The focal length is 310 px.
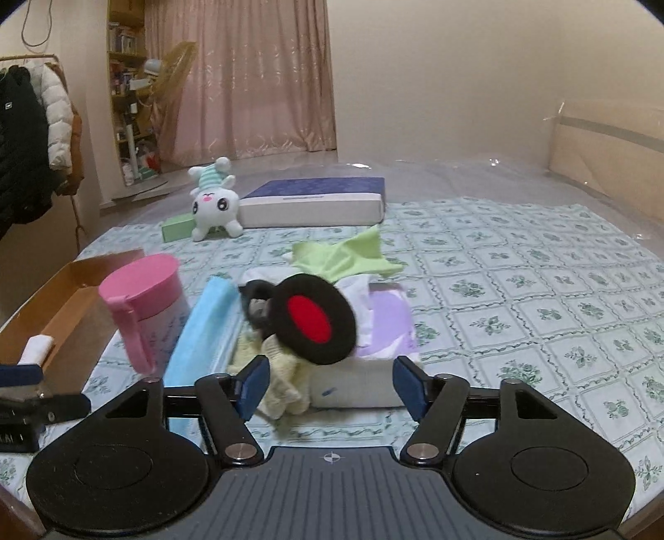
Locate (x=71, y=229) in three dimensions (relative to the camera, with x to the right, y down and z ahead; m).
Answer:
(-1.530, -0.327, 1.315)

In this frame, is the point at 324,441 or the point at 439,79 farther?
the point at 439,79

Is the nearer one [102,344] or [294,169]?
[102,344]

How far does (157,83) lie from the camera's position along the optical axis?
136.9 cm

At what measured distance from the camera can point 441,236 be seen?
59.8cm

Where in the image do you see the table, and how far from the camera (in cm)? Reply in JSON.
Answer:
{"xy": [540, 291], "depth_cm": 40.4}

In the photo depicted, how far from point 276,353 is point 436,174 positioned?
109.0 cm

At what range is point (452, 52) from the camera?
1.132m

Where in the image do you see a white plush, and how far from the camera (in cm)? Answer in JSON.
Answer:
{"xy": [212, 204], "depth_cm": 64.6}

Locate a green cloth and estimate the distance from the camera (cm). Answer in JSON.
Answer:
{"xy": [345, 258], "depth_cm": 33.3}

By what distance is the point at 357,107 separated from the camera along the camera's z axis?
4.288ft

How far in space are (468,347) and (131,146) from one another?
6.637 ft

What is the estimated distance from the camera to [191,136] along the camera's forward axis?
79.88 inches

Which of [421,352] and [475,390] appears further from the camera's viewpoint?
[421,352]

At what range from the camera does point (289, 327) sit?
0.242 meters

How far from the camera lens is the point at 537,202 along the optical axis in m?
0.810

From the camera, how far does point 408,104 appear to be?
128.9cm

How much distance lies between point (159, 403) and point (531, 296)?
18.71 inches

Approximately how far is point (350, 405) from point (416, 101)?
148.1 centimetres

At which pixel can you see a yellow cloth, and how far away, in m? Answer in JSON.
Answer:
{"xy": [282, 374], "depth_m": 0.223}

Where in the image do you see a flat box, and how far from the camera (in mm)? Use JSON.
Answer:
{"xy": [316, 202], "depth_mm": 672}

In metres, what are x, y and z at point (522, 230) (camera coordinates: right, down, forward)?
(0.435, -0.125, 0.602)
